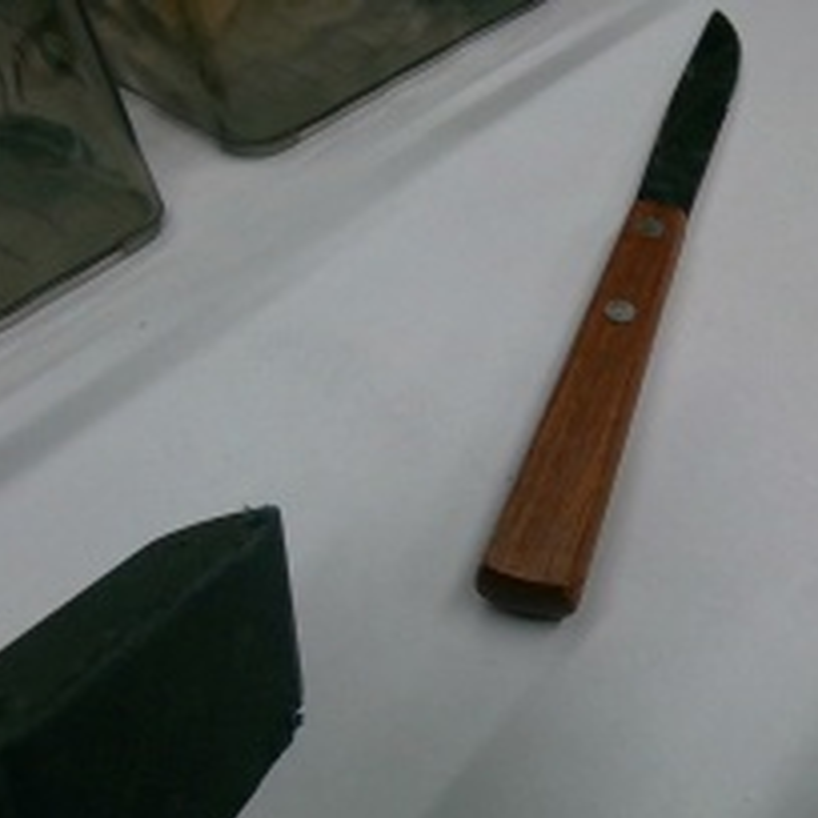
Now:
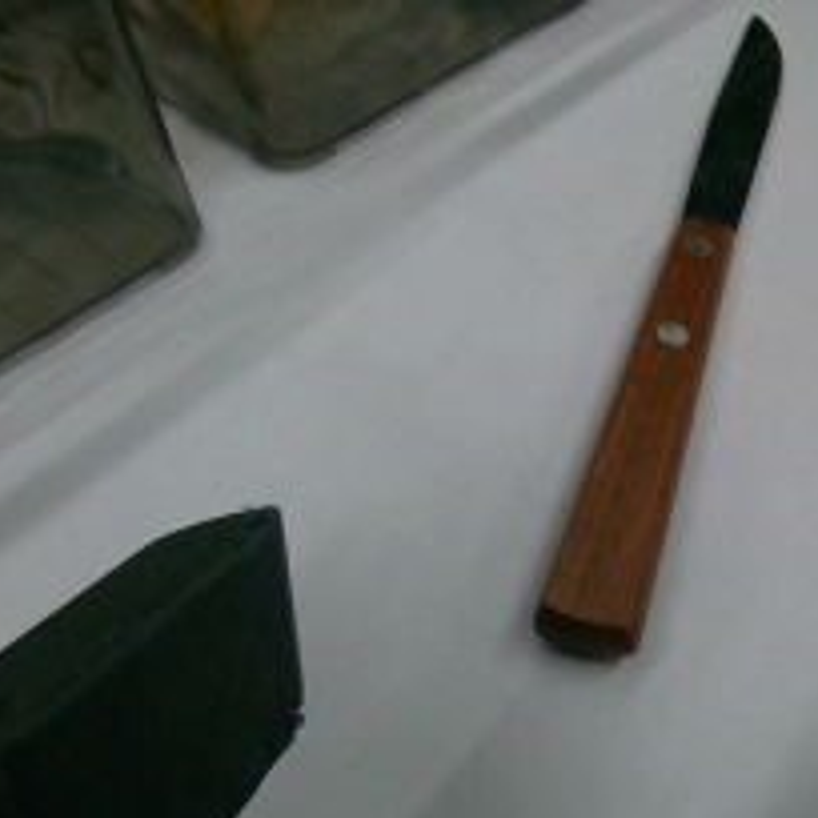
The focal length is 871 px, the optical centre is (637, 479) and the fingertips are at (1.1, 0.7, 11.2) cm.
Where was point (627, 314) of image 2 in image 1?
[579, 293]
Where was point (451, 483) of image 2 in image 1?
[401, 453]
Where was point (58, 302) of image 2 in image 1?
[21, 281]
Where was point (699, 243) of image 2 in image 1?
[650, 224]
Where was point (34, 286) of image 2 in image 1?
out of view
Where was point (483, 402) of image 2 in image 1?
[435, 377]
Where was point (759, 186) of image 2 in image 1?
[714, 171]
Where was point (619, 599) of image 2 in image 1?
[557, 559]
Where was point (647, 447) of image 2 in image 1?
[591, 416]
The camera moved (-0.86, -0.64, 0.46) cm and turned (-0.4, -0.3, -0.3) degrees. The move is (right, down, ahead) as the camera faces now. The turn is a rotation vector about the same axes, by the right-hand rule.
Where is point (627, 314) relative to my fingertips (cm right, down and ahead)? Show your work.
In image 1: (579, 293)
Lens distortion: small
Corrected for the turn = (579, 293) rotated by (0.4, 0.3, 0.3) degrees = (584, 286)
Shift in x = 584 − 627 = -43 px
Pixels from centre = 584 − 637 = -53 px
Depth = (focal length × move right − pixels from centre × move ahead) ÷ shift = (871 × (-0.86) − (-53) × 0.46) ÷ (-43) = (-749.06 − (-24.38)) ÷ (-43) = -724.68 ÷ (-43) = 16.9 cm
Right of the camera = (x − centre x) × depth ÷ focal length = (627 − 637) × 16.9 ÷ 871 = -0.2 cm
Down from the camera = (y − centre y) × depth ÷ focal length = (314 − 479) × 16.9 ÷ 871 = -3.2 cm
From the fingertips = (right, down, depth) − fingertips = (-0.2, -3.2, 16.9) − (1.1, 0.7, 11.2) = (-1.3, -3.9, 5.7) cm
If I closed now, would that point be between the fingertips? no
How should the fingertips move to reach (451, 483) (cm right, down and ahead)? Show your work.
In image 1: (401, 453)
Lens distortion: small
Corrected for the turn = (401, 453) rotated by (0.4, 0.3, 0.3) degrees = (406, 446)
Shift in x = 406 − 451 = -45 px
Pixels from centre = 406 − 637 = -231 px
Depth = (focal length × move right − pixels from centre × move ahead) ÷ shift = (871 × (-0.86) − (-231) × 0.46) ÷ (-45) = (-749.06 − (-106.26)) ÷ (-45) = -642.8 ÷ (-45) = 14.3 cm
Right of the camera = (x − centre x) × depth ÷ focal length = (451 − 637) × 14.3 ÷ 871 = -3.1 cm
Down from the camera = (y − centre y) × depth ÷ focal length = (483 − 479) × 14.3 ÷ 871 = 0.1 cm
From the fingertips = (right, down, depth) − fingertips = (-3.1, 0.1, 14.3) − (1.1, 0.7, 11.2) = (-4.2, -0.6, 3.1) cm
If I closed now, would that point be between the fingertips? no
